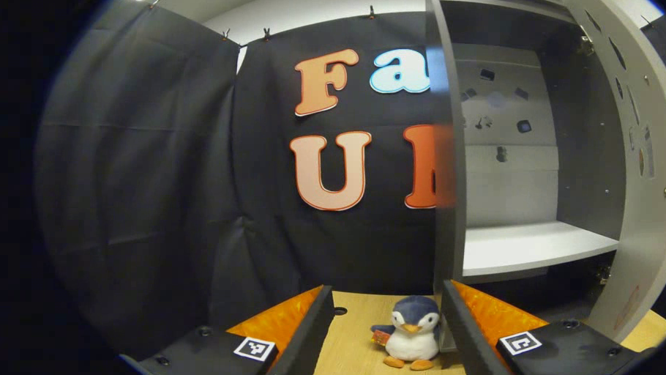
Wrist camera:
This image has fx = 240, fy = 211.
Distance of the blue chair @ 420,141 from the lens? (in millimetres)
Not in this picture.
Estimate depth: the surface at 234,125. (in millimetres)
949 millimetres.
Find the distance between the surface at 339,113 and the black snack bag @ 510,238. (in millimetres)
Not in frame.
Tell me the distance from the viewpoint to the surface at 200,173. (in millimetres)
800 millimetres.
